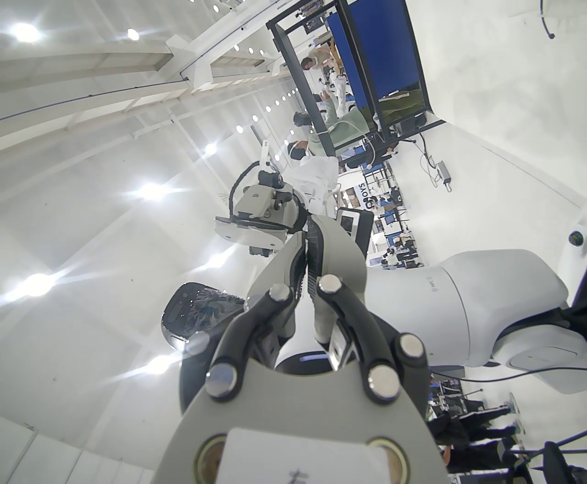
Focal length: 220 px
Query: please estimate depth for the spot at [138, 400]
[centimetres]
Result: 327.2 cm.
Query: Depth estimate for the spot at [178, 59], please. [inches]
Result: 175.4 in.
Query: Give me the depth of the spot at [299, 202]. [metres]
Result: 0.318 m.
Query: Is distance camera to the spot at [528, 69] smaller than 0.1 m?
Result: No.
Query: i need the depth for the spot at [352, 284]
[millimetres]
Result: 98 mm.
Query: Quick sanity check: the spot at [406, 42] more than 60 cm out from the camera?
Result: Yes.
